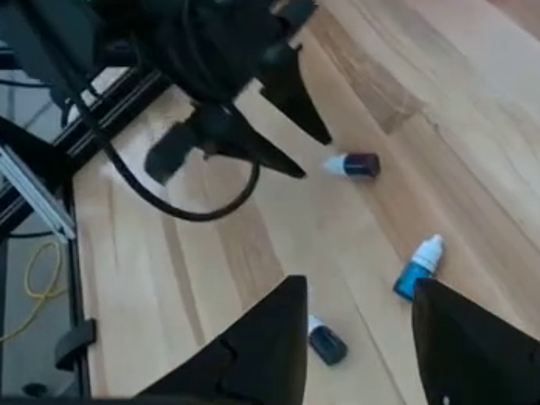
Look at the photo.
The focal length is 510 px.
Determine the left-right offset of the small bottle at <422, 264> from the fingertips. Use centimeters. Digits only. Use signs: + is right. 6
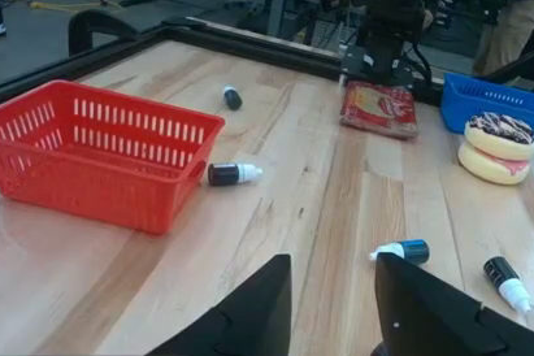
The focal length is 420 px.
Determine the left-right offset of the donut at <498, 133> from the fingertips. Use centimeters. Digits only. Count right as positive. 21
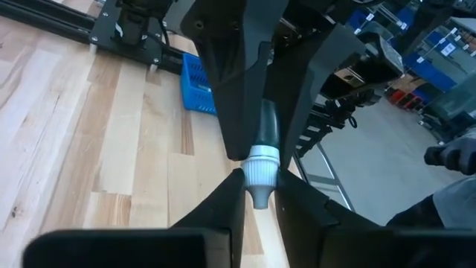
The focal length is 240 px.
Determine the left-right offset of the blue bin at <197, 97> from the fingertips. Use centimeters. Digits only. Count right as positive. -9
